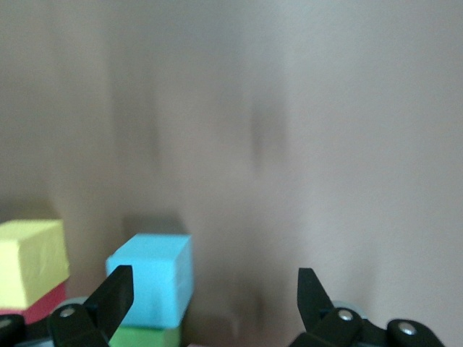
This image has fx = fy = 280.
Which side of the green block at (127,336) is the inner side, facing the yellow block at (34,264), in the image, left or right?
left

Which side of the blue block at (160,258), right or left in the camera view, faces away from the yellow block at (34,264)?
right

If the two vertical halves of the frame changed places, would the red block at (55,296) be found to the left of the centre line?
no

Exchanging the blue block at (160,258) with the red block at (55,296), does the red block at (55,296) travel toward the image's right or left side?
right

